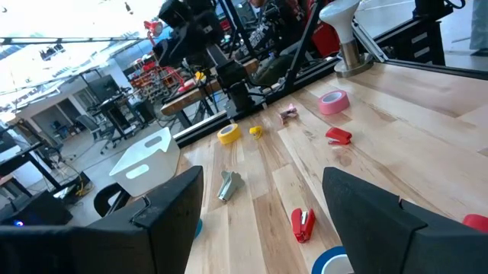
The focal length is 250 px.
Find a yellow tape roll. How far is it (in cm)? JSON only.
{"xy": [229, 133], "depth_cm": 63.4}
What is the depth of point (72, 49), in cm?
427.1
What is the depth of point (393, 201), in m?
0.07
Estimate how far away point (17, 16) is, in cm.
386.4
